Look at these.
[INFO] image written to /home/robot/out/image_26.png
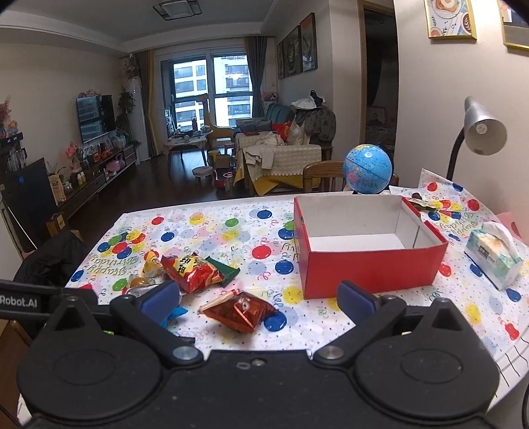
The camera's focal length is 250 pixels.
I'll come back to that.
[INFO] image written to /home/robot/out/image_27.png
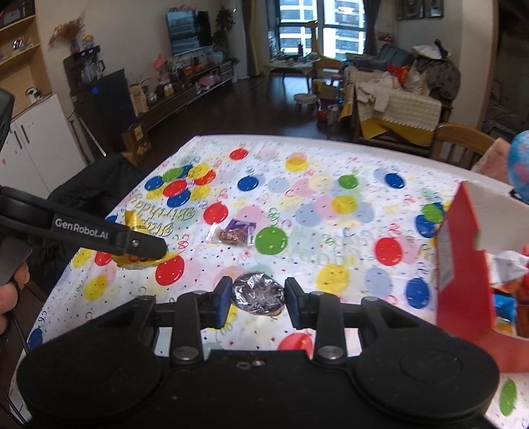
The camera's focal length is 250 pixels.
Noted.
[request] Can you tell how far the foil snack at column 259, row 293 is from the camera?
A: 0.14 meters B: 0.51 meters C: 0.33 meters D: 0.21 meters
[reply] A
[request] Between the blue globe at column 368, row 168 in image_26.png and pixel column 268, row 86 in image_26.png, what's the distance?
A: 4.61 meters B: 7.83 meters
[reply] A
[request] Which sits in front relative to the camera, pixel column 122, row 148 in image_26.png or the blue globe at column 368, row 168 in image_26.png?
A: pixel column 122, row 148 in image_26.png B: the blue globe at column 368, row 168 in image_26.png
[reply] B
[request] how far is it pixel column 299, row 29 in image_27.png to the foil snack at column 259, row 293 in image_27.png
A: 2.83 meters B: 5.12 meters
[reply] B
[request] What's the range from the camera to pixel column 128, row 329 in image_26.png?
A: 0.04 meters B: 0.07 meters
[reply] B
